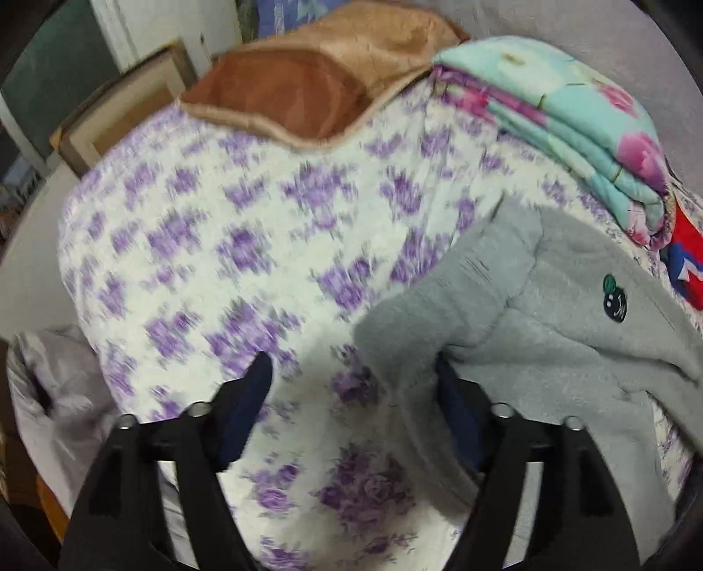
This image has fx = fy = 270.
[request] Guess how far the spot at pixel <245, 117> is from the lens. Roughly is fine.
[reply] approx. 29 cm
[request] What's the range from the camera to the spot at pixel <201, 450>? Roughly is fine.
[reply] approx. 6 cm
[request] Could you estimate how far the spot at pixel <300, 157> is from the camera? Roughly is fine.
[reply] approx. 27 cm
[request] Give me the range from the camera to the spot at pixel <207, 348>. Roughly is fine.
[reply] approx. 19 cm
